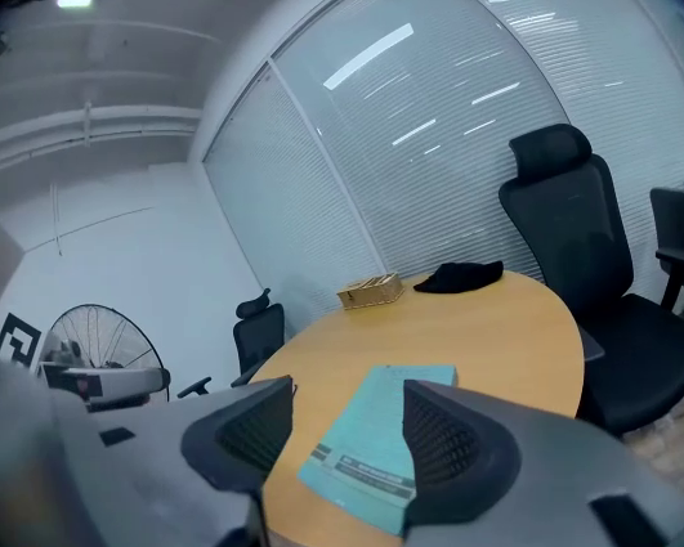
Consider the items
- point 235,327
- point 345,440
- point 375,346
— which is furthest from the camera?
point 235,327

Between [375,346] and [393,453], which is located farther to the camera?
[375,346]

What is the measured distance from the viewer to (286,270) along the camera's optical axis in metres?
1.346

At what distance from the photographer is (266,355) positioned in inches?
44.96

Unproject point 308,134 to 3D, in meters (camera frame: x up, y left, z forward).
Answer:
(0.750, 0.184, 0.923)

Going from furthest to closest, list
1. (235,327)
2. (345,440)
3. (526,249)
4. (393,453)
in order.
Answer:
(235,327)
(526,249)
(345,440)
(393,453)

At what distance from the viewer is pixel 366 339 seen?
56.9 centimetres

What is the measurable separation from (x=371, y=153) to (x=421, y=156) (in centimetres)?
23.0

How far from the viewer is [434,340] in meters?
0.407

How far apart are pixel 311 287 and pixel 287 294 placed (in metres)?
0.246

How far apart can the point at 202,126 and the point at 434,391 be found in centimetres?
216.7

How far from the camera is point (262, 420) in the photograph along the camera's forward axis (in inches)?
2.59

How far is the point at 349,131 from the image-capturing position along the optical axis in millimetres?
823

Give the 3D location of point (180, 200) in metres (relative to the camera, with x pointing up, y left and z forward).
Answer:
(0.647, 1.400, 1.378)

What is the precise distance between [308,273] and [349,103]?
38.66 inches

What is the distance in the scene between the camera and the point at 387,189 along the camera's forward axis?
85.0 centimetres

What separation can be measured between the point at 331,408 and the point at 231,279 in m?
1.437

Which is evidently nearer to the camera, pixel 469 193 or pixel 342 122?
pixel 469 193

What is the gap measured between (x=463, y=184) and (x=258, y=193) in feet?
3.973

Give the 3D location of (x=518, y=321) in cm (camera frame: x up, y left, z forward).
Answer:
(-9.5, -36.1, 30.8)

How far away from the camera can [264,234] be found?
1.330 meters

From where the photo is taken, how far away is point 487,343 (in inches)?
12.18

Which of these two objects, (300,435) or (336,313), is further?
(336,313)
